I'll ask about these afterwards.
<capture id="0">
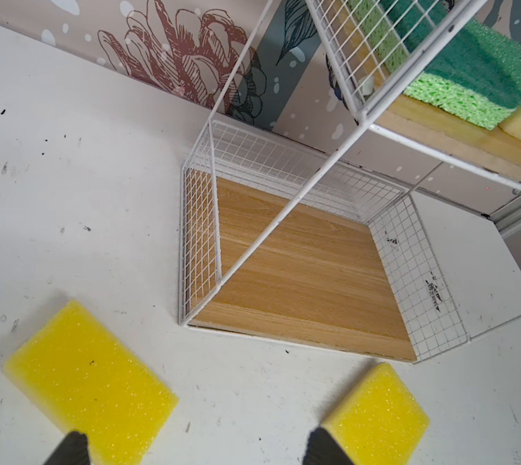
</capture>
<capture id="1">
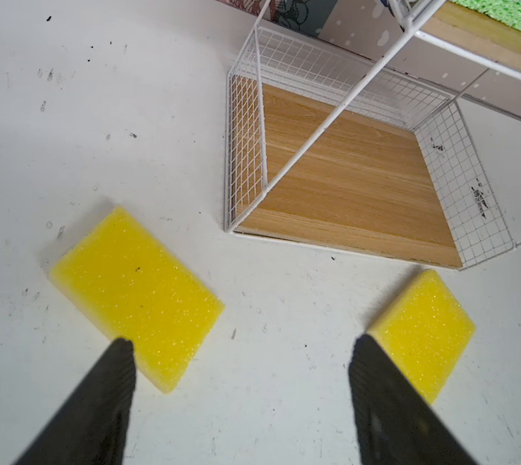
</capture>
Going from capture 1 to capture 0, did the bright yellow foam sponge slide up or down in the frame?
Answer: Down.
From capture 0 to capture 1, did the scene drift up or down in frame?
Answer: Up.
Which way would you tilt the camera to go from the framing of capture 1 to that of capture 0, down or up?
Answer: Up.
